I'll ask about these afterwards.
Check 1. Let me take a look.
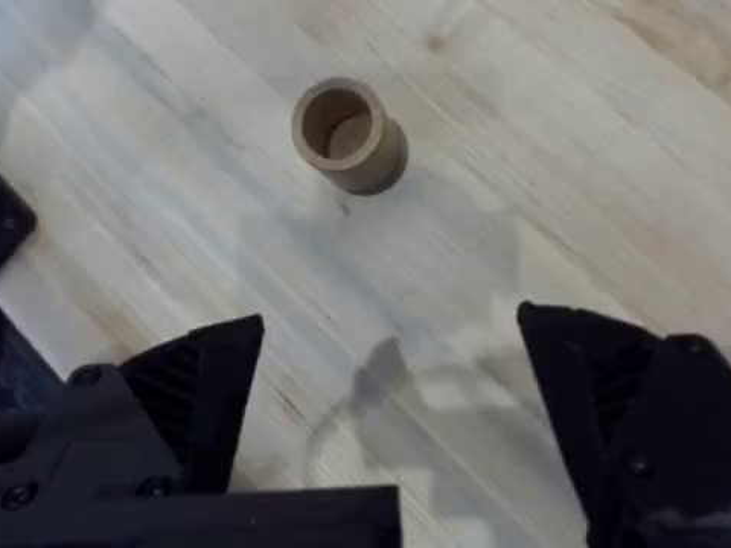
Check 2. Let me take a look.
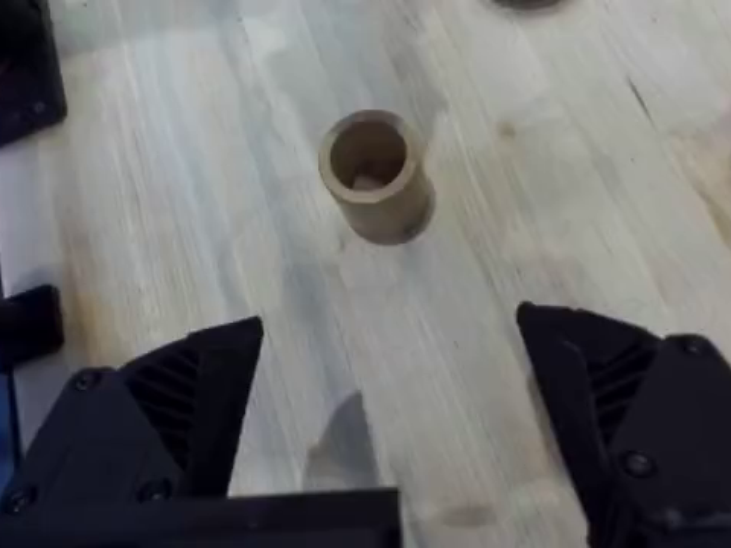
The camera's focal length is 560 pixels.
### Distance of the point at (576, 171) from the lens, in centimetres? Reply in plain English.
That's 34.2 centimetres.

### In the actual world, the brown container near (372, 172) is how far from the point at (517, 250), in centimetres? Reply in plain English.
About 10.4 centimetres.

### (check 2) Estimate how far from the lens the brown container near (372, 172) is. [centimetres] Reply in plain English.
Looks like 35.8 centimetres.

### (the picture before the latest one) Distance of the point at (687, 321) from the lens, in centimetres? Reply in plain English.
Roughly 33.4 centimetres from the viewpoint.

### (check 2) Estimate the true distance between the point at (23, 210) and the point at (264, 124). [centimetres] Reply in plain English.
I get 18.9 centimetres.

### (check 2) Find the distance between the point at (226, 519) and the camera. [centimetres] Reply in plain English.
Its depth is about 10.0 centimetres.

